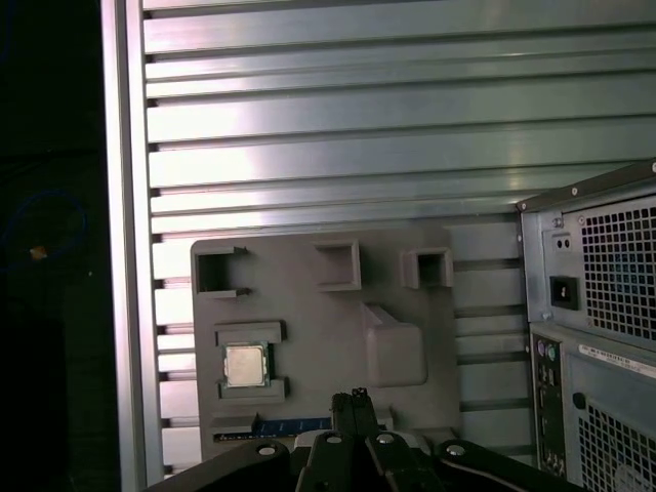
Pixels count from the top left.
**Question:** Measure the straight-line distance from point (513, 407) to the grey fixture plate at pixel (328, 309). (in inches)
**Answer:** ~7.0 inches

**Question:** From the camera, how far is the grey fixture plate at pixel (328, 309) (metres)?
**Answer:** ~0.341 metres

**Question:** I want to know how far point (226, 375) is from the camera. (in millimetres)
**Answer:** ~328 millimetres

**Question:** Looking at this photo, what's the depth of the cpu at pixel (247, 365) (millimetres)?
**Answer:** ~327 millimetres

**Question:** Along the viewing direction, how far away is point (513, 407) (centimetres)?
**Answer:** ~34.2 centimetres

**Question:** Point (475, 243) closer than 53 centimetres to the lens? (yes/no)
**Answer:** Yes

